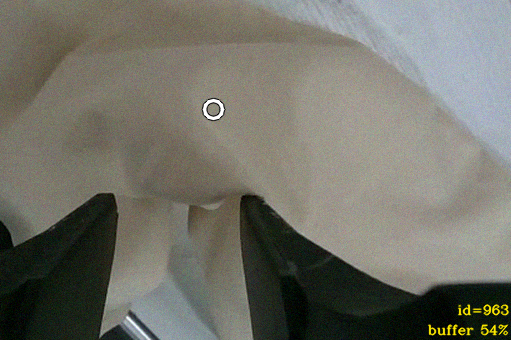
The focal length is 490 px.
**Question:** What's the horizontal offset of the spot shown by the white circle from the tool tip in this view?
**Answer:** The sideways correction needed to align the end effector with the spot shown by the white circle is 0.010 meters right.

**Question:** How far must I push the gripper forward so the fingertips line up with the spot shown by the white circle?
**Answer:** Along the gripper's pointing direction, the spot shown by the white circle lies ahead of the fingertips by 0.062 meters.

